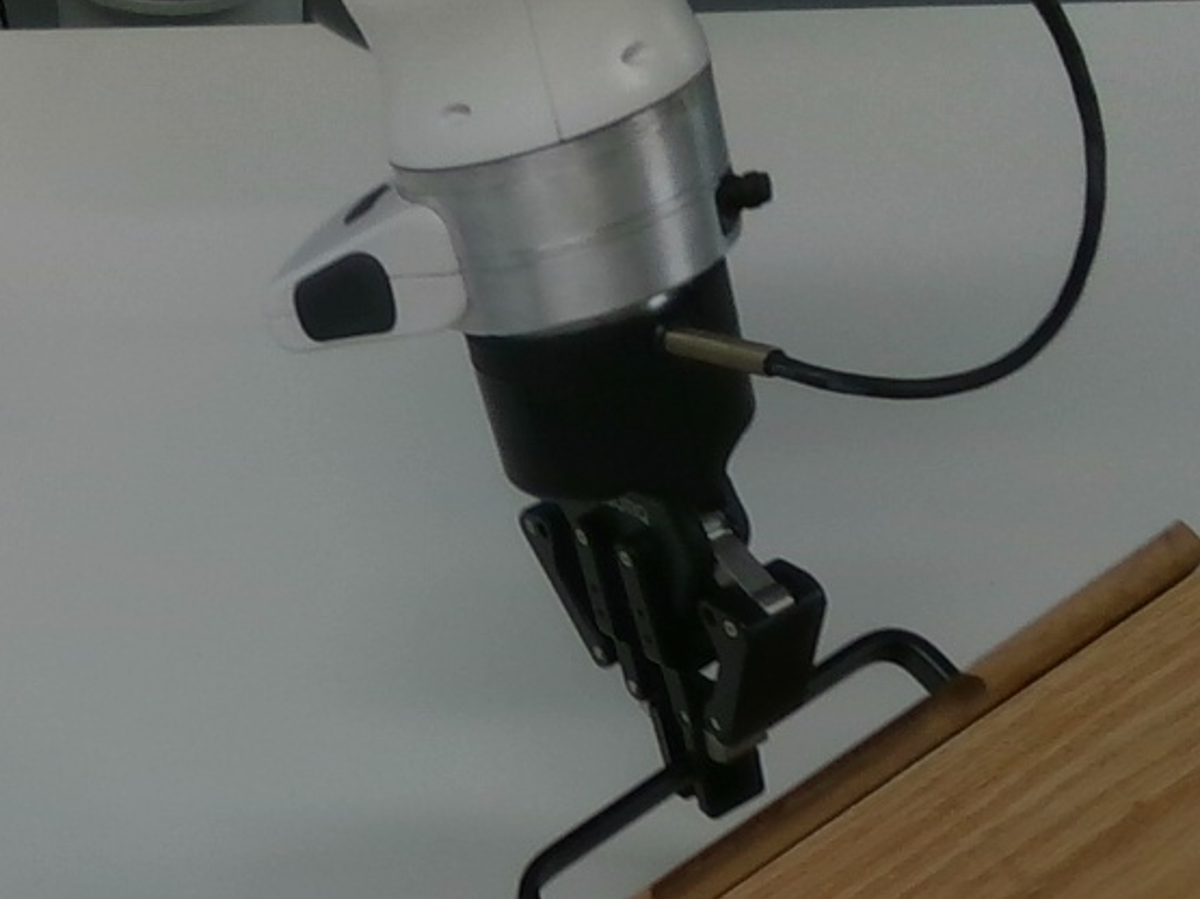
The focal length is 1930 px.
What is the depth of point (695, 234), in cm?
50.0
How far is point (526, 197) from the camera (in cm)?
48.6
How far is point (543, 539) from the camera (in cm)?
62.9
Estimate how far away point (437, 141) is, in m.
0.490
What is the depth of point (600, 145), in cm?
47.9
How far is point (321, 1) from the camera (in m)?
0.537
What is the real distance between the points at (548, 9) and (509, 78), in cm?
1.8
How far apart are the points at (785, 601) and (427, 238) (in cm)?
14.0
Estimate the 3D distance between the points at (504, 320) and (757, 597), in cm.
10.4
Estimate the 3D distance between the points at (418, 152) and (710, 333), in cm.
9.4
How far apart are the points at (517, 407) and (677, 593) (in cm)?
7.3
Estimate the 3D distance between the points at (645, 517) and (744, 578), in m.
0.036
